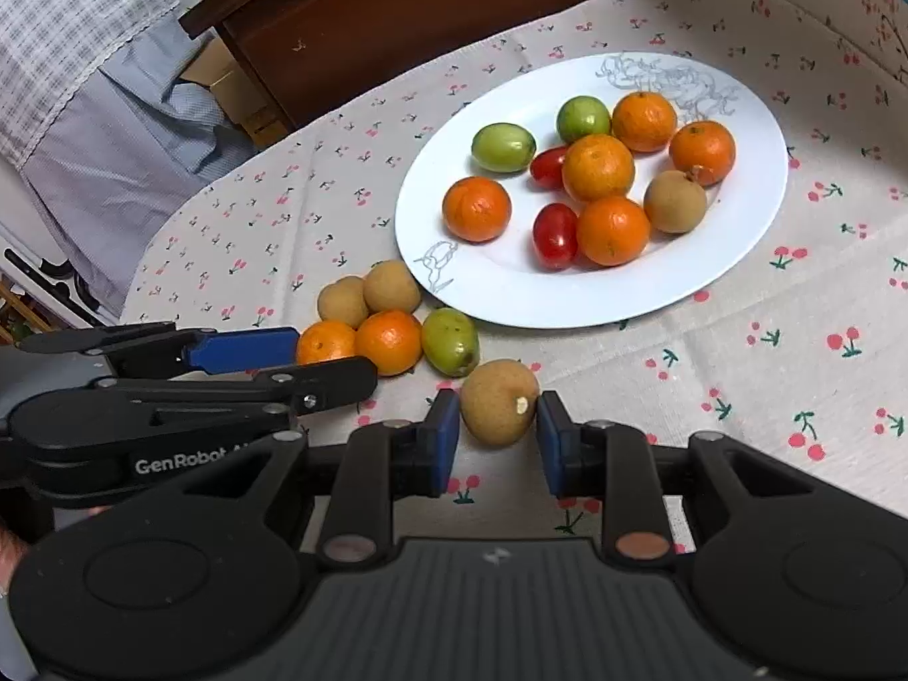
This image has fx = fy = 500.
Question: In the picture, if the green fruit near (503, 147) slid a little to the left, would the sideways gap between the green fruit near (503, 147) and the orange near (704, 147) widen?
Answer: Yes.

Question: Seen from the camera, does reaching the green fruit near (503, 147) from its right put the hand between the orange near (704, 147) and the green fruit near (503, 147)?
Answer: Yes.

